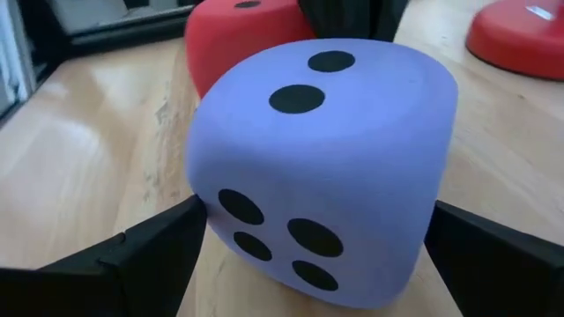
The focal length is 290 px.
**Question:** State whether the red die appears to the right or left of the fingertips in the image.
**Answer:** left

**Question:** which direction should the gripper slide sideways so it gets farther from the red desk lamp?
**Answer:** left

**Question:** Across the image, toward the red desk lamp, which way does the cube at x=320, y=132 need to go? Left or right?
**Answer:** right

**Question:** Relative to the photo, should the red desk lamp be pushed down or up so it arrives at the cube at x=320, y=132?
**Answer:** down

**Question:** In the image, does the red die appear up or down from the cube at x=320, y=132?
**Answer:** up

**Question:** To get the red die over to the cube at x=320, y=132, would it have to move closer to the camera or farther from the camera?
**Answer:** closer

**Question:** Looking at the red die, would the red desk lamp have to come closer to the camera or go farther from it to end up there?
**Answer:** closer

